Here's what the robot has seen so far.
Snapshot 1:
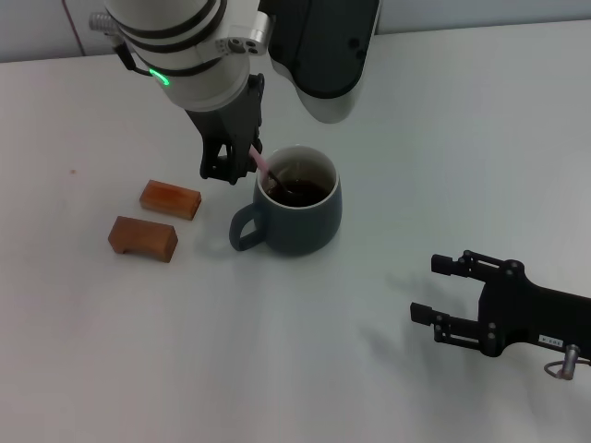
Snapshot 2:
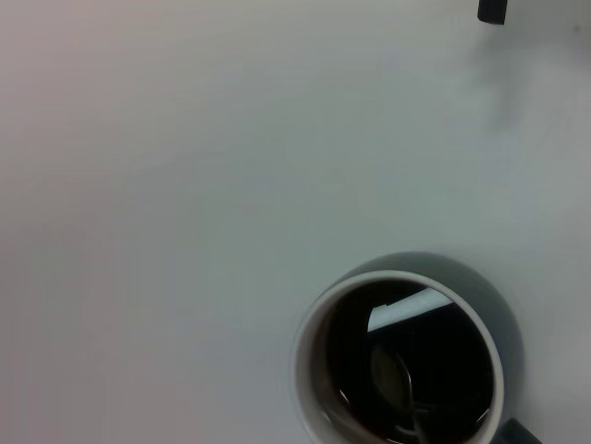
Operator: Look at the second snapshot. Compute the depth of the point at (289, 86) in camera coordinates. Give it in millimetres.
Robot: 345
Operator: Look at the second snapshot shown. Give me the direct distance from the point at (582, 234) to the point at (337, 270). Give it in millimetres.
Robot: 118
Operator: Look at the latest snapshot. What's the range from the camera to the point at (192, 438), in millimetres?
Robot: 354
